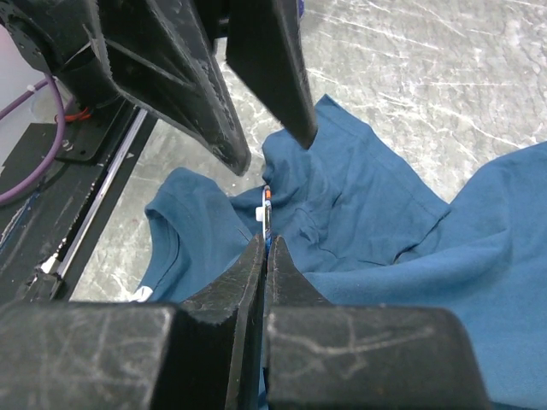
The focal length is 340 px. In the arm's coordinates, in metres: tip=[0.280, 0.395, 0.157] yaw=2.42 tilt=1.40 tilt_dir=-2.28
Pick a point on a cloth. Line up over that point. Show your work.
Cloth: at (369, 234)
Spot straight below the gripper: (290, 312)
Gap right in the image ≈ 0.070 m
Gap up in the image ≈ 0.064 m
Image right, in the arm's axes = (cos(yaw), sin(yaw)) = (cos(2.42), sin(2.42)) = (-0.751, 0.661)
Image up, in the arm's axes = (-sin(yaw), cos(yaw)) = (-0.661, -0.751)
Move = gap right × image right + gap up × image up = 0.070 × (-0.751, 0.661) + 0.064 × (-0.661, -0.751) = (-0.095, -0.002) m
Goal = tip + move = (0.280, 0.395) + (-0.095, -0.002) = (0.185, 0.393) m
Length of the move = √((-0.095)² + (-0.002)²) = 0.095 m
Lined up to begin with (within 0.02 m)? 0.095 ≥ 0.02, so no
